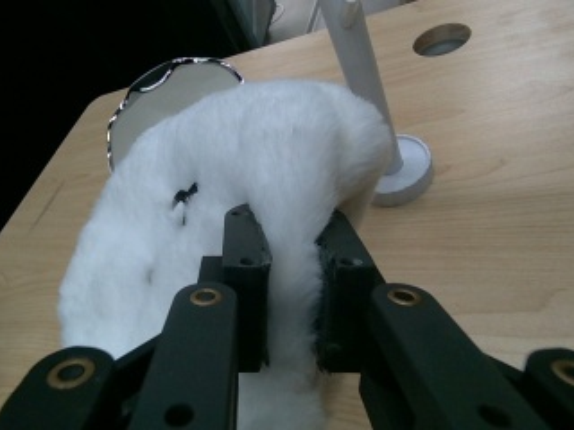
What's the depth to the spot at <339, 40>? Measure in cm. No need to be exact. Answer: about 21 centimeters
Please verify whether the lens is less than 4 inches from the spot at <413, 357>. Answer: yes
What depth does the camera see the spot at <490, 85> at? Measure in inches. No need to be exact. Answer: about 13 inches
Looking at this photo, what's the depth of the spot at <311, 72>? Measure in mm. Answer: about 436 millimeters
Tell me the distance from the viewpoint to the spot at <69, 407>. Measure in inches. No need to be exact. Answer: about 2 inches
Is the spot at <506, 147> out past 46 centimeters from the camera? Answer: no
